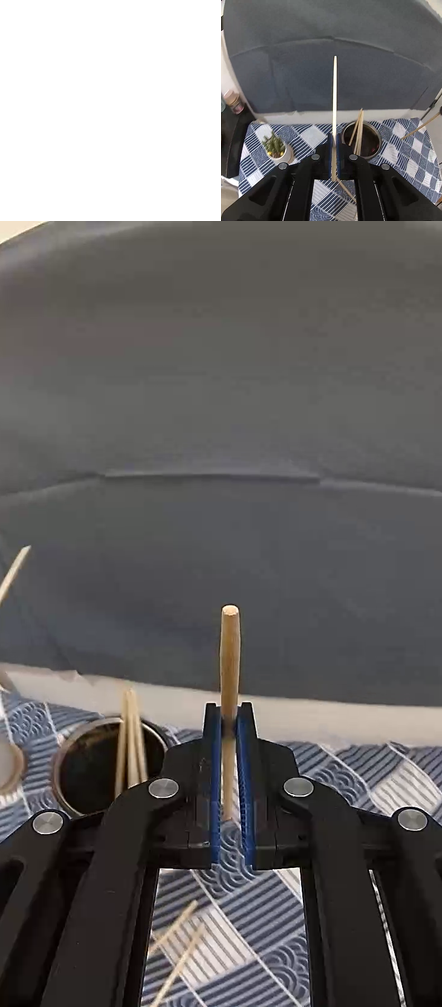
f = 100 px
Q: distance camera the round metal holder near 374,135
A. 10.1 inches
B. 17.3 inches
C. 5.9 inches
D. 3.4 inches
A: A
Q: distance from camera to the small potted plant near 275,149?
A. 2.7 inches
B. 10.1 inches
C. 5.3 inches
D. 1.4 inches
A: B
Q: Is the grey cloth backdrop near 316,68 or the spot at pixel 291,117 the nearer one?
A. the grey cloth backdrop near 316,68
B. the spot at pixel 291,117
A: A
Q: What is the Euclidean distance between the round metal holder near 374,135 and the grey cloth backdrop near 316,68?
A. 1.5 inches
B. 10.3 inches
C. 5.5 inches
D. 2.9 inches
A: B
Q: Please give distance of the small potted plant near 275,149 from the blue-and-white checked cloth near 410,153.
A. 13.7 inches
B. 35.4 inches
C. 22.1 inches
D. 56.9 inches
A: C
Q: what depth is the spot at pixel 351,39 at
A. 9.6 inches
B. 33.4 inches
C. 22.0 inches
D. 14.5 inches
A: A
